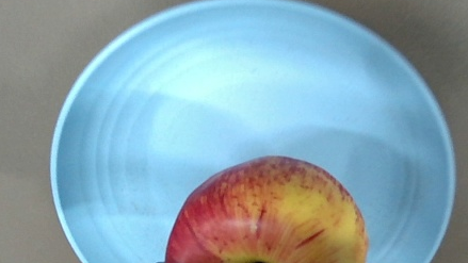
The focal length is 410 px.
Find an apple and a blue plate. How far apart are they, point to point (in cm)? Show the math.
Apple: at (268, 246), depth ≈ 12.8 cm
Blue plate: at (220, 83), depth ≈ 20.2 cm
Offset across the image ≈ 6.7 cm
Depth offset = 20.2 − 12.8 = 7.4 cm
Straight-line distance = √(offset across the image² + depth offset²) = √(6.7² + 7.4²) = 10.0 cm
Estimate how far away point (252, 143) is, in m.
0.215
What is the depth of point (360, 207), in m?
0.230
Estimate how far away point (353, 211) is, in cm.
14.1
